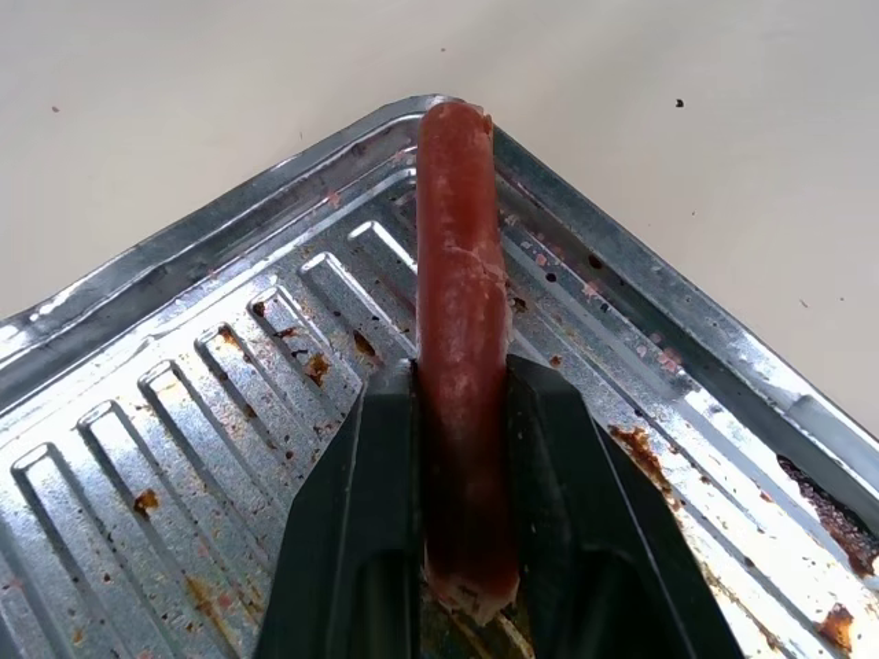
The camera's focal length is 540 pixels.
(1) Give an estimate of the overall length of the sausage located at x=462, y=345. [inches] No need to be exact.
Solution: 4 in
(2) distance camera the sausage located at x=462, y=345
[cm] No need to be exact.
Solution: 9 cm
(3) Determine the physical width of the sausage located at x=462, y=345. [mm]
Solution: 14 mm
